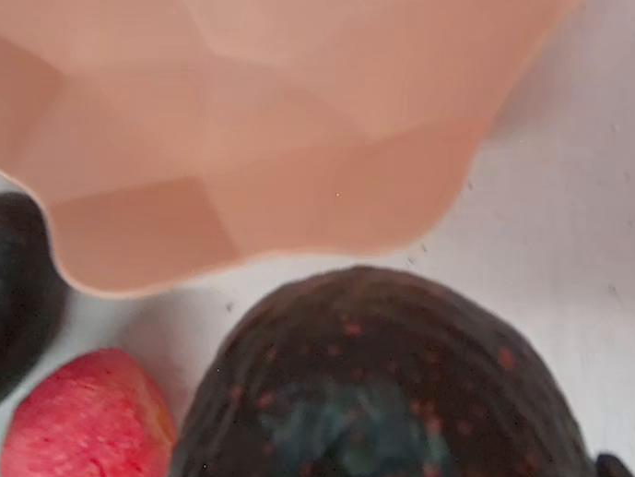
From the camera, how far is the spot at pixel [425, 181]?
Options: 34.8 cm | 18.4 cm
18.4 cm
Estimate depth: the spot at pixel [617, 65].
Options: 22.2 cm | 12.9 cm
22.2 cm
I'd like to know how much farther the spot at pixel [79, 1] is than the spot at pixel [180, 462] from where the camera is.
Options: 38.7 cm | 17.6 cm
17.6 cm
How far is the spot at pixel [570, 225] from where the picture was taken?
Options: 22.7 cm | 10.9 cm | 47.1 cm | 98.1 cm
22.7 cm
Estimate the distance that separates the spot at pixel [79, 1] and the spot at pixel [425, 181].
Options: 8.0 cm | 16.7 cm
16.7 cm
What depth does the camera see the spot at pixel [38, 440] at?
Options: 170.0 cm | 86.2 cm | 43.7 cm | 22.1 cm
22.1 cm
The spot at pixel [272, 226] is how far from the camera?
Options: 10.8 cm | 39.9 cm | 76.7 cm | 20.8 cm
20.8 cm
